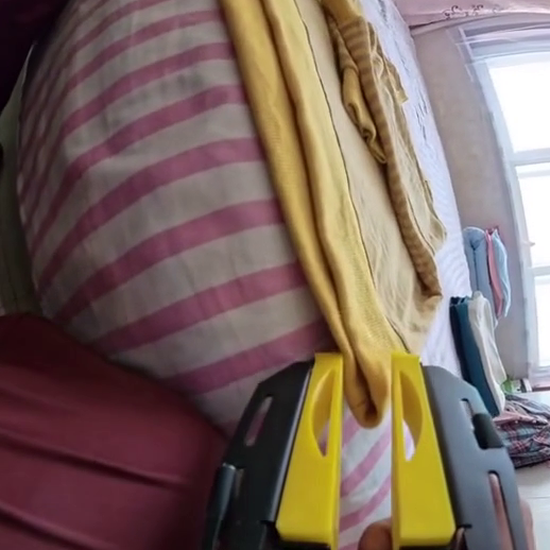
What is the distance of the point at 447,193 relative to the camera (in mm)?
1757

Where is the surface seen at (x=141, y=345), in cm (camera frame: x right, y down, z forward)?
(-10.8, 4.9, 22.7)

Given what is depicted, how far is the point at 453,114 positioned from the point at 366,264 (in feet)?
9.788

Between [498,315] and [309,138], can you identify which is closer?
[309,138]

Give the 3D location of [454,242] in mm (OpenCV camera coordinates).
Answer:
(994, -232, 1496)

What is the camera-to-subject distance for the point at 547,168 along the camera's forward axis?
2120 millimetres

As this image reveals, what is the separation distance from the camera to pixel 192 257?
0.711ft

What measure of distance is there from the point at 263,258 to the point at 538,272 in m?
3.328

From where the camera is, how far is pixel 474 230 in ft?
6.347

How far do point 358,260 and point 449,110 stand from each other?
300.5cm

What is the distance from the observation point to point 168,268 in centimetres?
21.7

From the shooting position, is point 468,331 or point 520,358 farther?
point 520,358

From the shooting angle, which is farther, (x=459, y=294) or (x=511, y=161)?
(x=511, y=161)

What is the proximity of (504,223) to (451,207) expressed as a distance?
1.076 meters

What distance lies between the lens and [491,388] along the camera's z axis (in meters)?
0.833

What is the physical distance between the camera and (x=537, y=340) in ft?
7.253

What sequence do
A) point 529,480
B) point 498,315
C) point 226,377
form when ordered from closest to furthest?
point 226,377
point 529,480
point 498,315

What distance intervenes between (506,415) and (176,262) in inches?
90.18

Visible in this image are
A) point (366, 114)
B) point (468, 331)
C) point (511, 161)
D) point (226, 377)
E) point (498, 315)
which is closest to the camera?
point (226, 377)

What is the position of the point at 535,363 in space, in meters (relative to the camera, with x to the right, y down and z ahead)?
(2.760, 0.815, 2.232)

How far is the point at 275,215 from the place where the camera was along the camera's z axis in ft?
0.760

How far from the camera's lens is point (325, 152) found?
27.6 cm

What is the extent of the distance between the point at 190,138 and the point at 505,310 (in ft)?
8.254
